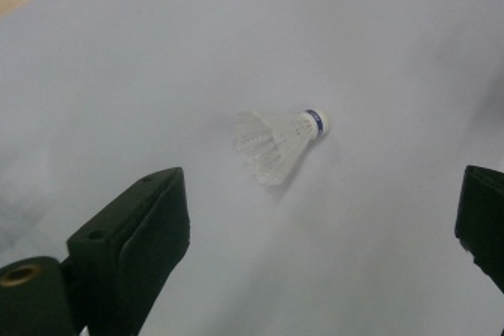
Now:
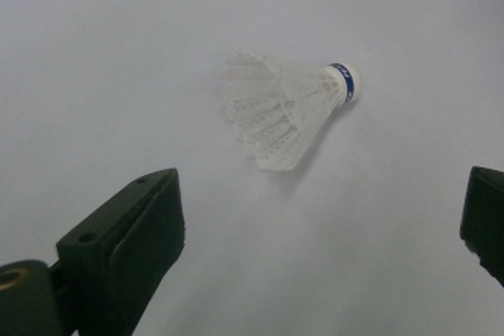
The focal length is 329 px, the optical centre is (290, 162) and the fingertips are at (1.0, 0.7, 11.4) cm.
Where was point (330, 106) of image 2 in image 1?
[306, 141]
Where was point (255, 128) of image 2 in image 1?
[256, 155]
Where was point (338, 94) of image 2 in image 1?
[311, 132]
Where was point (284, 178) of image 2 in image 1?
[275, 190]
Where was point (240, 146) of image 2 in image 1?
[246, 167]
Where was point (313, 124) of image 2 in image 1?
[294, 153]
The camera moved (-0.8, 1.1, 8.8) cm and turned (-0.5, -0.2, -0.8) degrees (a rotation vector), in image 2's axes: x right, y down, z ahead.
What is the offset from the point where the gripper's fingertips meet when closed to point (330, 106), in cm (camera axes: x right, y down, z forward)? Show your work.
In image 1: (306, 141)
Lens distortion: small
Corrected for the turn = (306, 141) rotated by (0.5, 0.2, 0.8) degrees = (307, 138)
Parallax in y = 138 - 106 = 32 px
Pixels from centre = 138 - 162 = -24 px
Depth = (focal length × move down - pixels from centre × move ahead) / parallax = (329 × 1.1 - (-24) × 8.8) / 32 = (361.9 - (-211.2)) / 32 = 573.1 / 32 = 17.9 cm
Right of the camera = (x - centre x) × depth / focal length = (330 - 290) × 17.9 / 329 = 2.2 cm
Down from the camera = (y - centre y) × depth / focal length = (106 - 162) × 17.9 / 329 = -3.0 cm
Offset = (right, down, depth) - fingertips = (2.2, -3.0, 17.9) - (1.0, 0.7, 11.4) = (1.2, -3.7, 6.5) cm
Would closing now pinch that exact spot? no
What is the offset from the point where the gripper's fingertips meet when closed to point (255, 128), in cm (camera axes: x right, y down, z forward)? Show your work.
In image 1: (256, 155)
Lens distortion: small
Corrected for the turn = (256, 155) rotated by (0.5, 0.2, 0.8) degrees = (257, 152)
Parallax in y = 152 - 128 = 24 px
Pixels from centre = 152 - 162 = -10 px
Depth = (focal length × move down - pixels from centre × move ahead) / parallax = (329 × 1.1 - (-10) × 8.8) / 24 = (361.9 - (-88)) / 24 = 449.9 / 24 = 18.7 cm
Right of the camera = (x - centre x) × depth / focal length = (255 - 290) × 18.7 / 329 = -2.0 cm
Down from the camera = (y - centre y) × depth / focal length = (128 - 162) × 18.7 / 329 = -1.9 cm
Offset = (right, down, depth) - fingertips = (-2.0, -1.9, 18.7) - (1.0, 0.7, 11.4) = (-3.0, -2.6, 7.3) cm
Would closing now pinch that exact spot? no
